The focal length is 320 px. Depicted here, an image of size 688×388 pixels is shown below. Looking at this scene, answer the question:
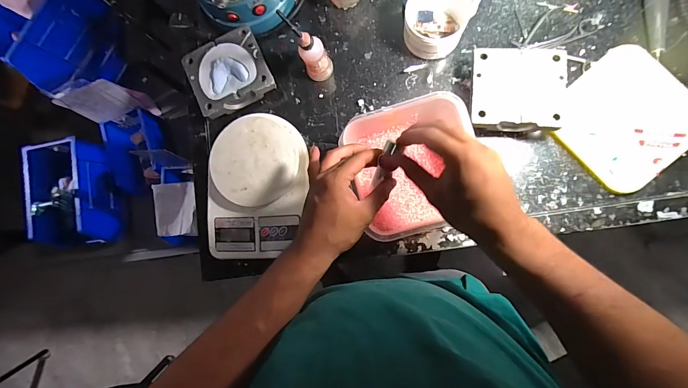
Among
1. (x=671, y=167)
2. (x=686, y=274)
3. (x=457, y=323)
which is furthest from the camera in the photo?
(x=686, y=274)

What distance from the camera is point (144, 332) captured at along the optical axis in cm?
139.8

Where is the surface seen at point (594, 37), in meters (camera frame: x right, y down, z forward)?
(0.394, -0.246, 0.509)

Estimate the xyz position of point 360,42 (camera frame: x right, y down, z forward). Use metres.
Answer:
(0.029, -0.259, 0.556)

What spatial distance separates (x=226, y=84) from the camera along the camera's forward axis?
0.541 m

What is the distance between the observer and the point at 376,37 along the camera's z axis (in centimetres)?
55.2

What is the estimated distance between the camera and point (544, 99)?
0.462 meters

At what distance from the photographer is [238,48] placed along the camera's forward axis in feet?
1.745

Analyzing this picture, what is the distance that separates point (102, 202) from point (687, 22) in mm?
1122

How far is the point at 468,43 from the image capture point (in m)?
0.531

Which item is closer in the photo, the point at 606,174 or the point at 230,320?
the point at 230,320

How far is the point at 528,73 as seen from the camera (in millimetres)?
470

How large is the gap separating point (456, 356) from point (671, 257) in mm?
1598

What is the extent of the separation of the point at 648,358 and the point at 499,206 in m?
0.153

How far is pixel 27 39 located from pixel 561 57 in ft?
2.942

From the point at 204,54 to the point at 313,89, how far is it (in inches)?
7.39

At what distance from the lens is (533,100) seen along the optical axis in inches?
18.23

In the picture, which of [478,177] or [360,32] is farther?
[360,32]

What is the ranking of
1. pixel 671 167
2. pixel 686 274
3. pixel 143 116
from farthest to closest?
pixel 686 274, pixel 143 116, pixel 671 167

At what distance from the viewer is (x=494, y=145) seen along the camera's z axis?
2.340 feet

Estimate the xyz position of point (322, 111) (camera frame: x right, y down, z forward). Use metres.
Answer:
(-0.036, -0.140, 0.552)

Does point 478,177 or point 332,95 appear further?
point 332,95

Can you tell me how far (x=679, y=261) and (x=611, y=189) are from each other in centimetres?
120.5
